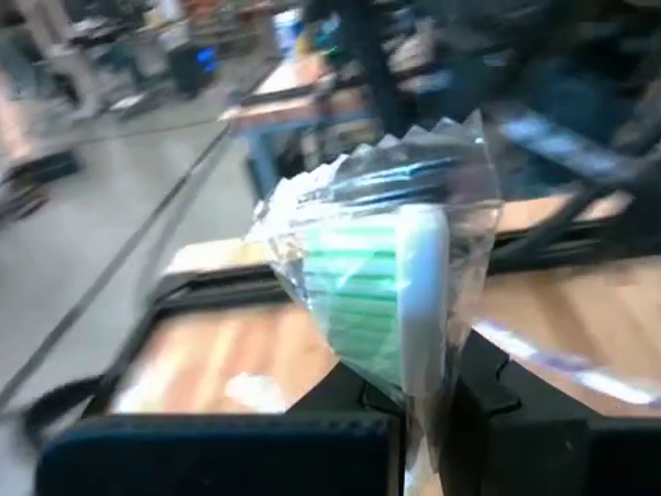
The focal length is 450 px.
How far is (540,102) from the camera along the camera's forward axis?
227mm

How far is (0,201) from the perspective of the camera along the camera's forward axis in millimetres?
3621

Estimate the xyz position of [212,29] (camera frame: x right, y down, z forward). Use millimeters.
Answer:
(-1242, -2328, 4892)

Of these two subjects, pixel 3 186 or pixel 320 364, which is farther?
pixel 3 186

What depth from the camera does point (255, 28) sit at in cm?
486.6

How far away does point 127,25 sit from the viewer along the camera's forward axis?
15.917 feet

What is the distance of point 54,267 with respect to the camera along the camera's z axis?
2.892 meters

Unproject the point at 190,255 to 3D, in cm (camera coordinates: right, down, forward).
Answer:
(-23.1, 1.3, 77.1)

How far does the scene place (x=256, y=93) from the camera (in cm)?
168.7

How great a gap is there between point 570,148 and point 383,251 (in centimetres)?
20.3

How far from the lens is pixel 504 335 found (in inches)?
18.67

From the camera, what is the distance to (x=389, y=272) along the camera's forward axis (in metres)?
0.070

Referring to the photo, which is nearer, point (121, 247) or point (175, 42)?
point (121, 247)

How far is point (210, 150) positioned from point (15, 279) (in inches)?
72.44

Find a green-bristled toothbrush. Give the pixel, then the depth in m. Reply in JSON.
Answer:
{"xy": [394, 298], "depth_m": 0.070}

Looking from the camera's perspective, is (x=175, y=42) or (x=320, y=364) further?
(x=175, y=42)

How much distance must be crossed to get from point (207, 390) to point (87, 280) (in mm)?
2516

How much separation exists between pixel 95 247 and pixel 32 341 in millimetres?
858
